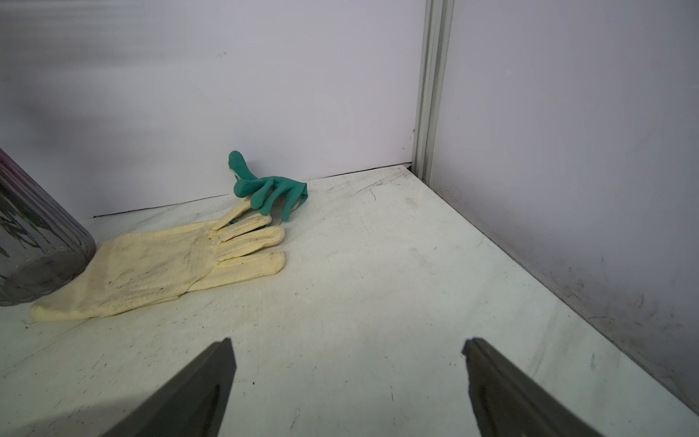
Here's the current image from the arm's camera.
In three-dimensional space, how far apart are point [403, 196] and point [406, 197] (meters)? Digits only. 0.006
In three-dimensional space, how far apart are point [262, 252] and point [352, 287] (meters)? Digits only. 0.129
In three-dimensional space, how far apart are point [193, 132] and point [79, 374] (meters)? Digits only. 0.304
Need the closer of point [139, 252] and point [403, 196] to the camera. point [139, 252]
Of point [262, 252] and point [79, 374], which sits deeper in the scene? point [262, 252]
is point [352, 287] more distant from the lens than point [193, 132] no
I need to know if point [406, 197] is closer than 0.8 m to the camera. yes
